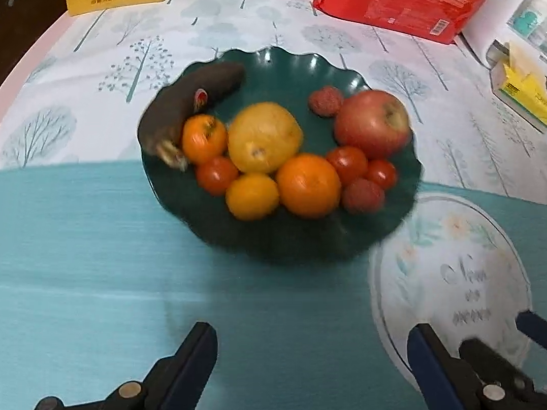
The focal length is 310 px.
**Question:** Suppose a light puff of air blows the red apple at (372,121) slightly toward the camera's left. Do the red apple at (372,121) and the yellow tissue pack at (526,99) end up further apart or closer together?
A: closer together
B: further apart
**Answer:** B

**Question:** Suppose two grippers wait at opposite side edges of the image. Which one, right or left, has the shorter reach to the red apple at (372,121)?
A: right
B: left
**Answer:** A

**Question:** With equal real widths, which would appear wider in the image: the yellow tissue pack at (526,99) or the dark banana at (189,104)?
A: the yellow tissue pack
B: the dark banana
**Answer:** B

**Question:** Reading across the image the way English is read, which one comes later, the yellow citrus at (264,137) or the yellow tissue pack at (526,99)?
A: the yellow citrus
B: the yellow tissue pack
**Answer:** B

